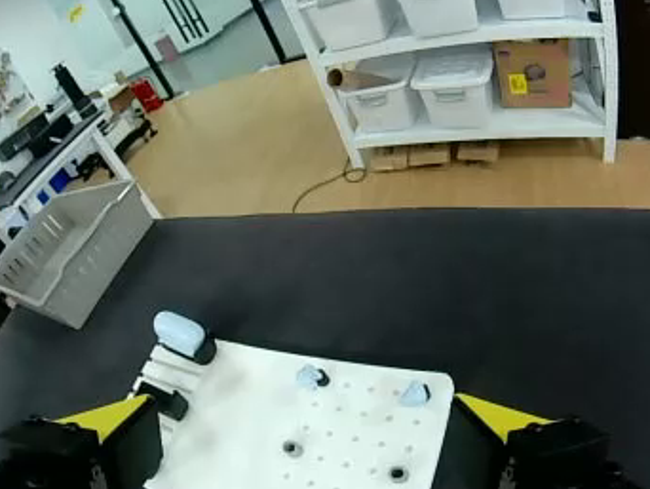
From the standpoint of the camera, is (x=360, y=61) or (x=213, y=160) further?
(x=213, y=160)

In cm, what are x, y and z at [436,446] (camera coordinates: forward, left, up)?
(23.2, -7.3, -13.1)

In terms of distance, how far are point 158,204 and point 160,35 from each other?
2523 mm

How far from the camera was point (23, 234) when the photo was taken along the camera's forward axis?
2.150 feet

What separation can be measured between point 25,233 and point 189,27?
3.778 meters

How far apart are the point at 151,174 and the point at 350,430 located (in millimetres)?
3046

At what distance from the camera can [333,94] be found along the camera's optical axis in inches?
62.59

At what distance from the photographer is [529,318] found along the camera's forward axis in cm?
27.7

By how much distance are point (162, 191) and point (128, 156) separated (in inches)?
48.32

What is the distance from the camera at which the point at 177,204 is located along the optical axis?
233.8 cm

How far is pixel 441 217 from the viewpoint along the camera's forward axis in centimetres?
38.7

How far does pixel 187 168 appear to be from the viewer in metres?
2.665

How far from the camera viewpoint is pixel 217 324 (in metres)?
0.396

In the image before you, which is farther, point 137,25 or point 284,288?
point 137,25

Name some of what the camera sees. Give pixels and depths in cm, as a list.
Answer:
- case (183, 328): 32.4 cm

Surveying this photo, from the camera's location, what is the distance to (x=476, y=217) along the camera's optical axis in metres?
0.370

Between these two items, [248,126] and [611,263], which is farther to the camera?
[248,126]

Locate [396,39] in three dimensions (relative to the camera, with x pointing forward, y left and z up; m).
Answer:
(1.313, -0.260, 0.748)
